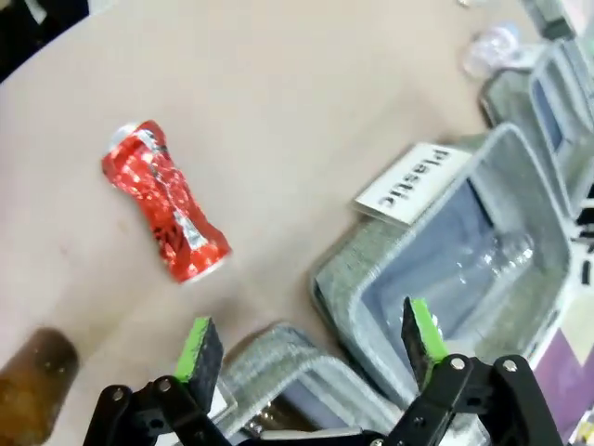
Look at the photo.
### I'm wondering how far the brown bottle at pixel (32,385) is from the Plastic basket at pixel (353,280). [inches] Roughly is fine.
~10 inches

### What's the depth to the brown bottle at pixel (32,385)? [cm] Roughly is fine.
Approximately 15 centimeters.

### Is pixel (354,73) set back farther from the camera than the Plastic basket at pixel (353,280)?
yes

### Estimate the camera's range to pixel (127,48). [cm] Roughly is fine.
25 centimeters.

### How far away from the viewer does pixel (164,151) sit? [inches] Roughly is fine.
Pixel (164,151) sits about 9 inches away.

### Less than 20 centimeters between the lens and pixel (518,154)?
no

